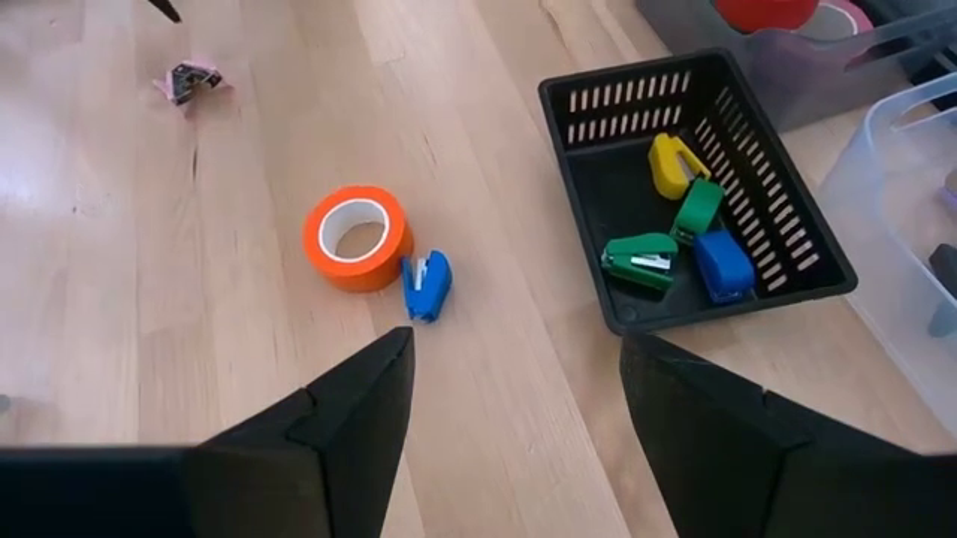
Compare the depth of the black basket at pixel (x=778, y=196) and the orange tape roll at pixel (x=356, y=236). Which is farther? the orange tape roll
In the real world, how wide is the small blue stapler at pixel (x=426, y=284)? about 2.7 centimeters
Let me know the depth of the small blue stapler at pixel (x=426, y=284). about 27.1 centimeters
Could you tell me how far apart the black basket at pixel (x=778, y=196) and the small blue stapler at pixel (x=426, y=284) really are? about 18.9 centimeters
